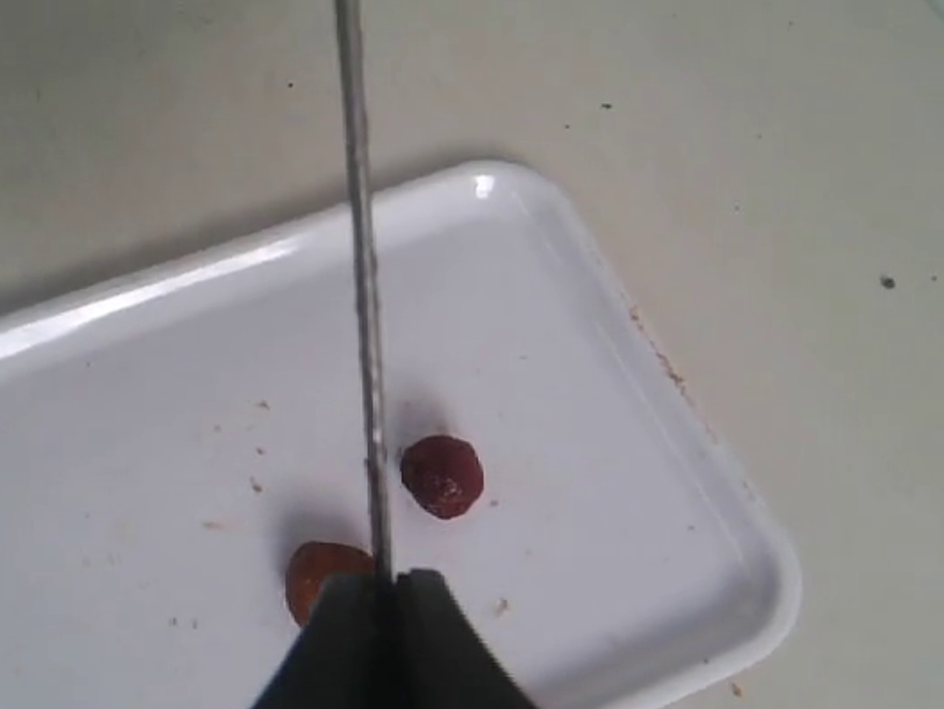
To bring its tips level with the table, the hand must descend fifteen centimetres.
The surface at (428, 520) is zero centimetres above the table.
